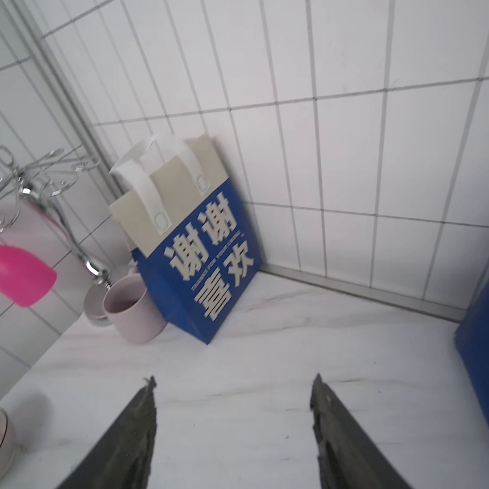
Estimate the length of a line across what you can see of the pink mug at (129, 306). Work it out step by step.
True span ≈ 12.4 cm
Opposite edges: (116, 282), (148, 340)
Span in the image = √((148 - 116)² + (340 - 282)²) = 66 px
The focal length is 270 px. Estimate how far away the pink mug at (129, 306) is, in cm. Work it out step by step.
Distance from the camera = focal length × true span / span in the image = 270 × 12.4 / 66 = 50.7 cm
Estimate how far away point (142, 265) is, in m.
0.403
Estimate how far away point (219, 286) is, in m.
0.473
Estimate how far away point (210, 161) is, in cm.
43.8
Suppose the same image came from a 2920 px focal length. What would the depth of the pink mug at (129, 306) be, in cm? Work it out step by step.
Distance from the camera = focal length × true span / span in the image = 2920 × 12.4 / 66 = 548.6 cm
